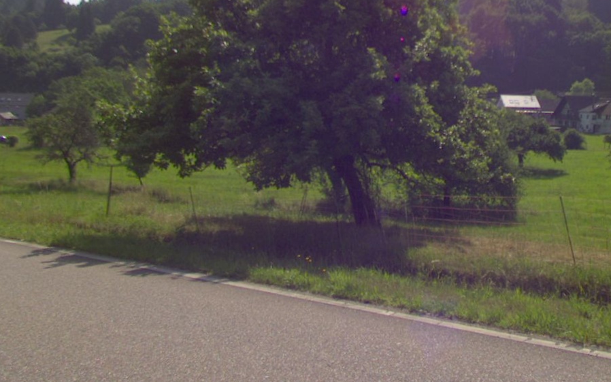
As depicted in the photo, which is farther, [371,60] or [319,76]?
[319,76]

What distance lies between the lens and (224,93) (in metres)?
10.9

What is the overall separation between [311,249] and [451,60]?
5.57m

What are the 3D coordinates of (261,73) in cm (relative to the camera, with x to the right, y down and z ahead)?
(-75, -202, 1207)

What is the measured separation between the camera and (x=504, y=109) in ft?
41.8

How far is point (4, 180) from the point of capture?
7230cm

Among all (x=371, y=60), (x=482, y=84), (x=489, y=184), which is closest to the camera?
(x=371, y=60)

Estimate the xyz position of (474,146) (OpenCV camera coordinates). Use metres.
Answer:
(2.77, -0.71, 10.86)

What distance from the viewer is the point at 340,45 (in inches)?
527

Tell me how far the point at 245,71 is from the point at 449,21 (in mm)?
5091

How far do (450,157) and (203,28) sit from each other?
16.8ft

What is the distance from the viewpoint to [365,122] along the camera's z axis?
34.9 feet

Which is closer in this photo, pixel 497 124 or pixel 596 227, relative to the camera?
pixel 497 124

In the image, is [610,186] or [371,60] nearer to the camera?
[371,60]

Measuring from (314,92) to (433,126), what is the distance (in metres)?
2.20

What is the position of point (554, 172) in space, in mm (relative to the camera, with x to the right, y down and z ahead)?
(27636, -1893, 72878)

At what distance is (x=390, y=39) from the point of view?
11.9 m

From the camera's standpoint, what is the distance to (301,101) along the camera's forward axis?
36.7 feet

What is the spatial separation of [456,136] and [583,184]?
57.6m

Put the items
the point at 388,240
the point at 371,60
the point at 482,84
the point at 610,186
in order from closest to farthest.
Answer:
the point at 388,240 → the point at 371,60 → the point at 482,84 → the point at 610,186

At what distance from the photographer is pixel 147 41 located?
12379 millimetres

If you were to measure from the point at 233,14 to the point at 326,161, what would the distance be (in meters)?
5.43

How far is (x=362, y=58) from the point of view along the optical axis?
37.6 feet
